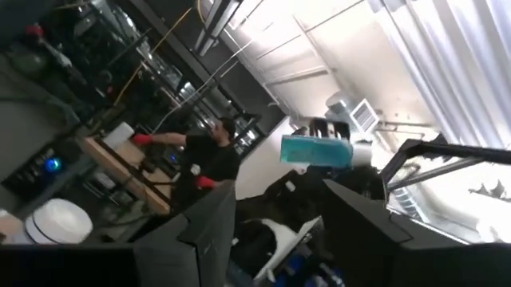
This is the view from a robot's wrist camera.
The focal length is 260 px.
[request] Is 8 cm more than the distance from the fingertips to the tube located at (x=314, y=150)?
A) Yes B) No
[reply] B
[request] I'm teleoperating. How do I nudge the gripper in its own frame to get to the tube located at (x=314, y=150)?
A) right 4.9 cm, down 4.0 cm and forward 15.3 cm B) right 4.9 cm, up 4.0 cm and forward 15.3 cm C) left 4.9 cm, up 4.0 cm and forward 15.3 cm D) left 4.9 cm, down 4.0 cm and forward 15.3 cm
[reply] A
